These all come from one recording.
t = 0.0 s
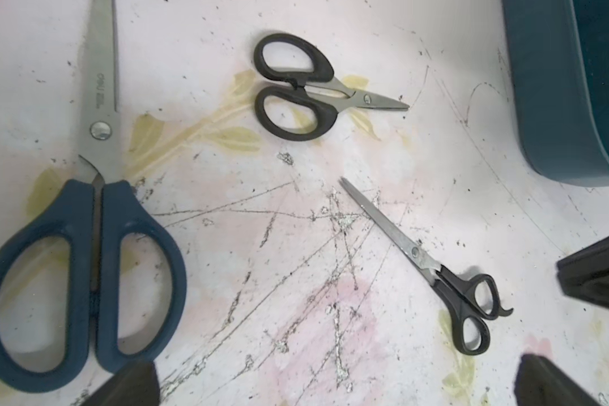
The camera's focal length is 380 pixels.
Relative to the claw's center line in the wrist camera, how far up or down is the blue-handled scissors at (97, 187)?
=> up 10 mm
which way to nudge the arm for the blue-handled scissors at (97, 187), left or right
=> left
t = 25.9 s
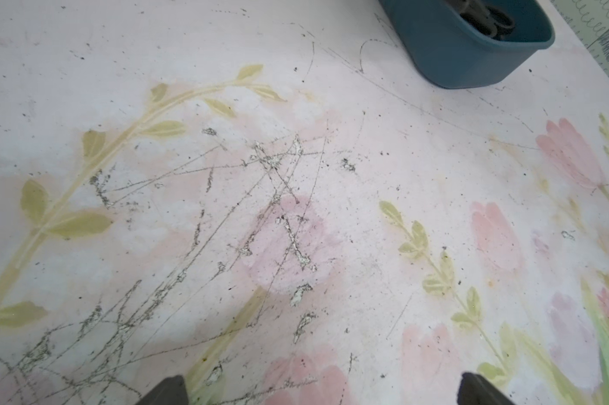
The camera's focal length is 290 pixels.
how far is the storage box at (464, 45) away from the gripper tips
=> about 304 mm
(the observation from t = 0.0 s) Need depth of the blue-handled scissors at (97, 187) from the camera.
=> about 155 mm
